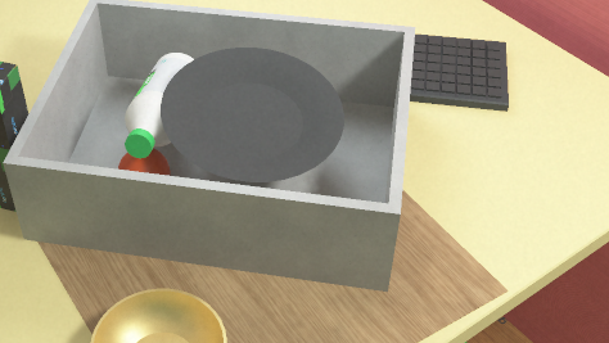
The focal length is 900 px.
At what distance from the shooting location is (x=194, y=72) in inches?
40.38

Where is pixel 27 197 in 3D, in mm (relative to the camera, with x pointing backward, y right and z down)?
(-925, -290, 27)

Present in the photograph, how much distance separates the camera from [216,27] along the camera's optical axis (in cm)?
109.8

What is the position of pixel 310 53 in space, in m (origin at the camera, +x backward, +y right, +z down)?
(-1.108, 0.007, -0.145)

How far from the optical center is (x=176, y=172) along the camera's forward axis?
3.463 feet

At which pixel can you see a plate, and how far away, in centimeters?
(252, 114), 101.0 centimeters

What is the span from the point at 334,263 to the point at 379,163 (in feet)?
0.622

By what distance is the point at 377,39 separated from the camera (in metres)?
1.080

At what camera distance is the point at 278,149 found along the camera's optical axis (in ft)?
3.222

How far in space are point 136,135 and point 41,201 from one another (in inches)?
4.79

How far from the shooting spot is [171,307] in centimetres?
89.9

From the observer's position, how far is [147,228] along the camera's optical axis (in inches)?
36.74

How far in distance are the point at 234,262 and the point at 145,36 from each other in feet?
1.114

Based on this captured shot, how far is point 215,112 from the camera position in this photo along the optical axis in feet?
3.300
